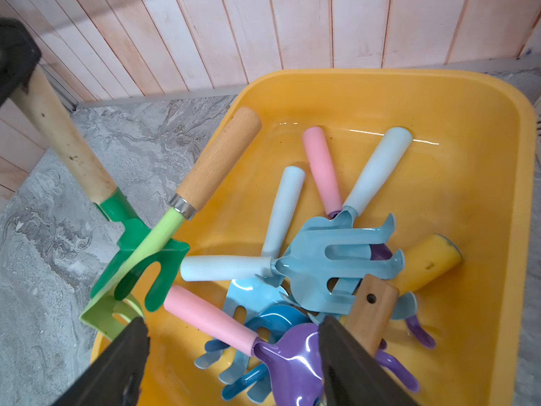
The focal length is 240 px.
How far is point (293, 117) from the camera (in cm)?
31.5
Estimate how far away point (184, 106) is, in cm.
47.7
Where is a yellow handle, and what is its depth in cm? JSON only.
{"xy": [34, 97], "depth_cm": 10.9}
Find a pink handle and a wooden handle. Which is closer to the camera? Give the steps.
Pink handle: at (185, 305), depth ≈ 23.5 cm
Wooden handle: at (224, 150), depth ≈ 13.8 cm
Compare the depths: 13.8 < 23.5
Answer: wooden handle
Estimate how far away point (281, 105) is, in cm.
30.6
